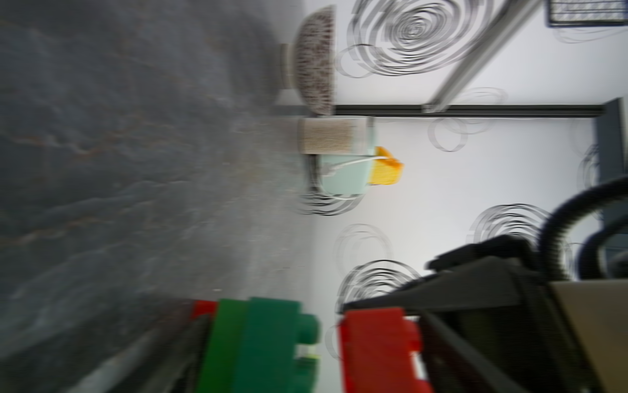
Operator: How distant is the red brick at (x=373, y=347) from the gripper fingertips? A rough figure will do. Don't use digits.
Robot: thirty-five millimetres
